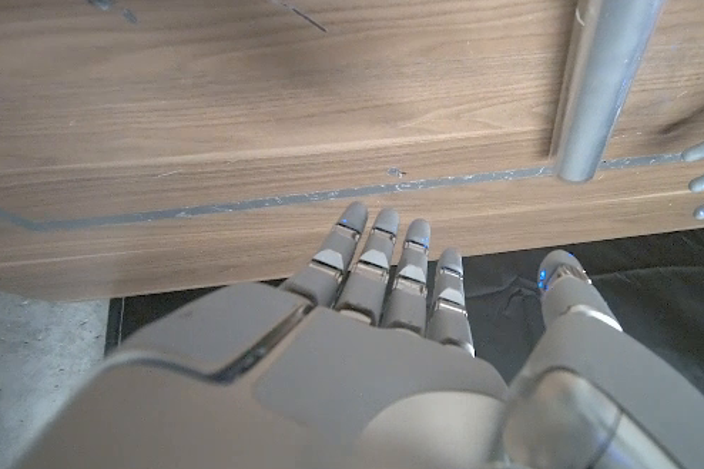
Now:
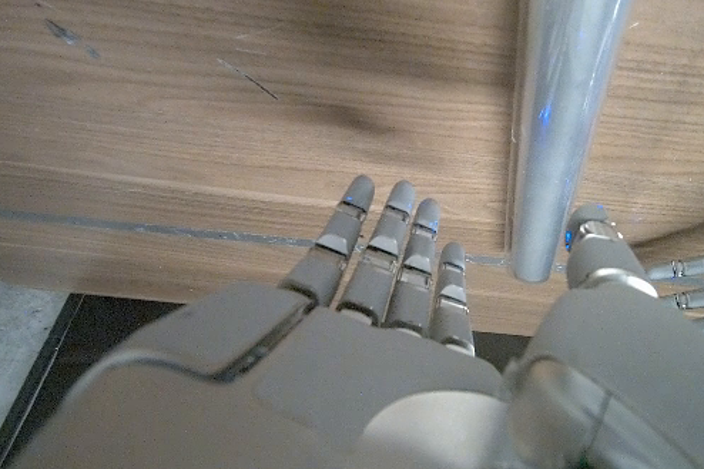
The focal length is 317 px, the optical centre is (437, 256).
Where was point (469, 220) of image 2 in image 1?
[510, 132]
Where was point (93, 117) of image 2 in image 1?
[131, 95]
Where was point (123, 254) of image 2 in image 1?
[164, 245]
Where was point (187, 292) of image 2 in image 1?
[228, 273]
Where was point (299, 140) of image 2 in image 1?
[347, 76]
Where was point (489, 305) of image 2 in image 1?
[523, 221]
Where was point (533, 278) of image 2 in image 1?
[578, 178]
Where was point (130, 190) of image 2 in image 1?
[171, 172]
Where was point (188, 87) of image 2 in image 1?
[232, 37]
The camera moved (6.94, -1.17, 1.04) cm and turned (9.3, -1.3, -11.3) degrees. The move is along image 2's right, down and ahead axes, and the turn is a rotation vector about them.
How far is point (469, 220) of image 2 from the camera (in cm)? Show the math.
Same point in image 1: (510, 132)
Lens distortion: small, but non-square pixels can throw off triangulation
Estimated depth ≈ 32.9 cm
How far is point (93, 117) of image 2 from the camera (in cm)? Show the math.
Same point in image 1: (131, 95)
Lens distortion: small, but non-square pixels can throw off triangulation
Estimated depth ≈ 24.7 cm
